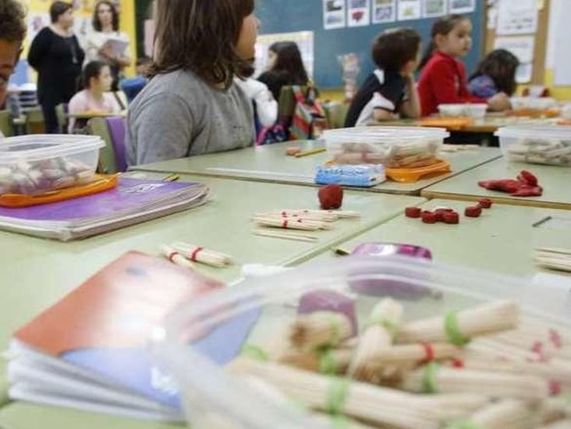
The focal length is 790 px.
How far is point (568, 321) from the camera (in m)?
0.464
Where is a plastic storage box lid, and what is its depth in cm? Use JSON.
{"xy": [23, 149], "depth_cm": 100.4}
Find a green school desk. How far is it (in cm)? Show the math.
Pixel: (302, 168)
Edges: (131, 168), (497, 156)
Apparent size = √((497 - 131)² + (168 - 156)²) = 366 px
Real size ≈ 60.5 cm
Depth = focal length × real size / apparent size = 790 × 60.5 / 366 = 130.6 cm
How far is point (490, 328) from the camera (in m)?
0.446
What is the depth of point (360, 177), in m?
1.040
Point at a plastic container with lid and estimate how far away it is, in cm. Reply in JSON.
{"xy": [25, 164], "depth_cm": 91.0}
